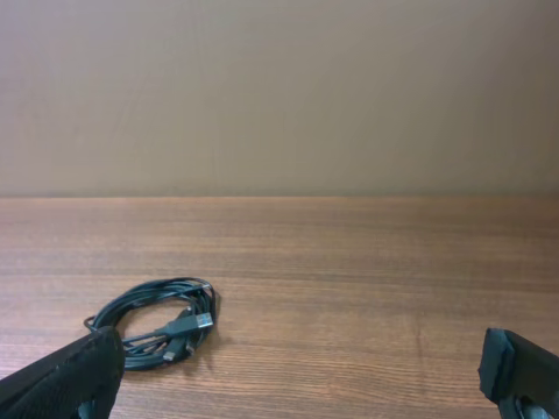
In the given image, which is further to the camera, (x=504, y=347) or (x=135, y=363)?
(x=135, y=363)

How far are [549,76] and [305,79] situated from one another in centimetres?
35.4

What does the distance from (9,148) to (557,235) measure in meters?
0.89

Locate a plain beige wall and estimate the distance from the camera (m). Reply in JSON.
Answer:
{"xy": [312, 93], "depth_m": 0.579}

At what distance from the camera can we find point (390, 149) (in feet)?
1.96

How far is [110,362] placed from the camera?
9.1 centimetres

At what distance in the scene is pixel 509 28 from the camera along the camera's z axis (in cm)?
49.6

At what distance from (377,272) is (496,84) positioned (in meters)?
0.34

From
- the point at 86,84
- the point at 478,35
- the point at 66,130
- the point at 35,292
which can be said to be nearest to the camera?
the point at 35,292

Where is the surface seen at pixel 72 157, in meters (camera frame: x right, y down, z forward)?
(-0.364, -0.092, 0.694)

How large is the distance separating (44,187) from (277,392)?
640mm

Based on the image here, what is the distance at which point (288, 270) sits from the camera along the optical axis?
449mm

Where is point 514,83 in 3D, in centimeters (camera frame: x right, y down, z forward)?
(34.4, -18.6, 52.5)

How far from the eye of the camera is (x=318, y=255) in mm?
472

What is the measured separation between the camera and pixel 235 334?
0.36 meters

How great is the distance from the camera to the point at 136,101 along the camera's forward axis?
63.0 cm

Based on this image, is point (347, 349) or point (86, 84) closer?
point (347, 349)

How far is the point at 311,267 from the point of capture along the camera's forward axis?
0.45 m
